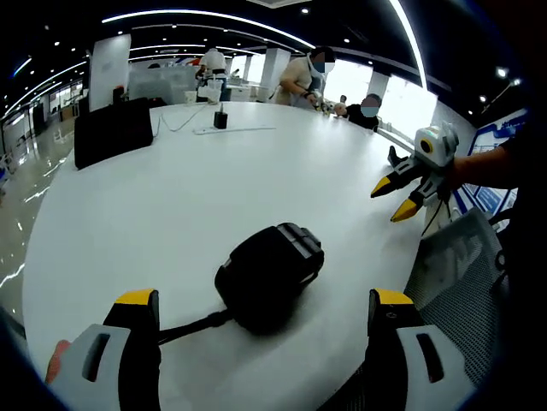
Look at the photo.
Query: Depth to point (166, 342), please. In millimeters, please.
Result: Point (166, 342) sits about 110 millimeters away.
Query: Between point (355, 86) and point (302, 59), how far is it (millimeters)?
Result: roughly 4095 millimeters
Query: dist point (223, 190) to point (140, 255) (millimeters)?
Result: About 170 millimeters apart.
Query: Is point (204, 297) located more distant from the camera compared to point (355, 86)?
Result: no
